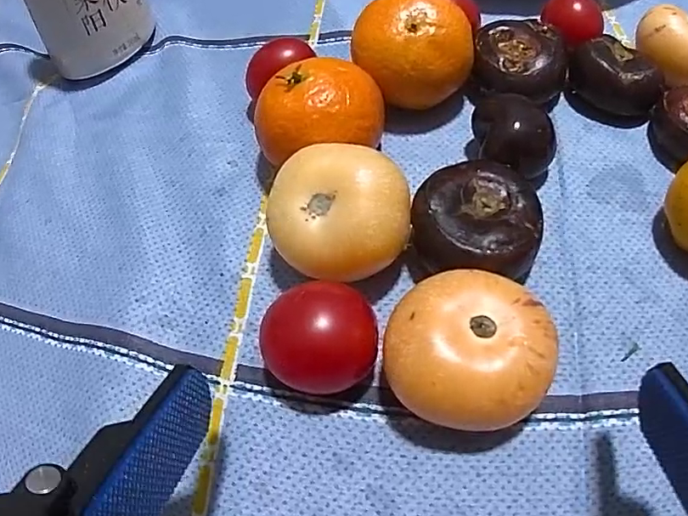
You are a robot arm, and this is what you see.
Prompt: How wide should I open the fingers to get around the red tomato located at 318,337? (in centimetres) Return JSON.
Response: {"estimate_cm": 3.1}

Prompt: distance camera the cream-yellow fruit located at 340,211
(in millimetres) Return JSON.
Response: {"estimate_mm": 142}

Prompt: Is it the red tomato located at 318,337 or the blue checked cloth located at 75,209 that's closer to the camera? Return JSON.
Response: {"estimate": "red tomato"}

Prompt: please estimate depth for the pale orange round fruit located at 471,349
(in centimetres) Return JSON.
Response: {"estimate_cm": 11.8}

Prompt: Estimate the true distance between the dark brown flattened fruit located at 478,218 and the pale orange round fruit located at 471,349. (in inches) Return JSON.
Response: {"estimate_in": 1.8}

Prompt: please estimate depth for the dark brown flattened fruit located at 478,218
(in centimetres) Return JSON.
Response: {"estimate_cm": 15.1}

